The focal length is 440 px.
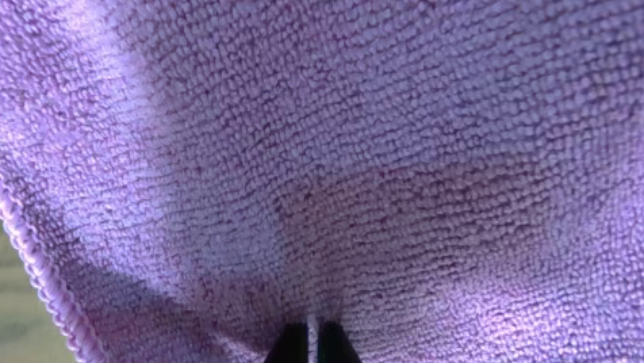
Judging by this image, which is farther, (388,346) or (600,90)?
(388,346)

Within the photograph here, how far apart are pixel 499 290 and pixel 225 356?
0.060m

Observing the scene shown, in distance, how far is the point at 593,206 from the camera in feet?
0.247

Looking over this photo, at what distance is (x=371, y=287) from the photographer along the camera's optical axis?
0.086 m

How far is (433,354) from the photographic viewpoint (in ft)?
0.296

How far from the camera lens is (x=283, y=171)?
78 mm

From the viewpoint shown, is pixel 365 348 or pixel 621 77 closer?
pixel 621 77

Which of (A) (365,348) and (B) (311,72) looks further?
(A) (365,348)

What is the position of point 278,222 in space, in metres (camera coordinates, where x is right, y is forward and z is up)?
(-0.008, 0.082, -0.008)

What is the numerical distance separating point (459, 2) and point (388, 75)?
0.014m

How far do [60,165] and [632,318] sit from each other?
4.39 inches

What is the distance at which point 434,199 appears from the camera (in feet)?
0.253

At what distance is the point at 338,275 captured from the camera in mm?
86

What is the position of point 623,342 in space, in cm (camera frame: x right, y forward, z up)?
(5.8, 8.4, -3.1)

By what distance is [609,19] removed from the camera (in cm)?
6.5

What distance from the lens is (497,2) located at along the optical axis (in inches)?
2.59

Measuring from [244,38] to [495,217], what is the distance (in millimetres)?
52

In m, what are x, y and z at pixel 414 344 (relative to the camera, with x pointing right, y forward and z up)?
(0.019, 0.090, -0.034)

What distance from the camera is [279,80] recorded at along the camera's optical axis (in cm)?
7.2

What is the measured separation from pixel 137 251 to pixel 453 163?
0.063 m

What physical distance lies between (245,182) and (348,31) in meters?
0.031
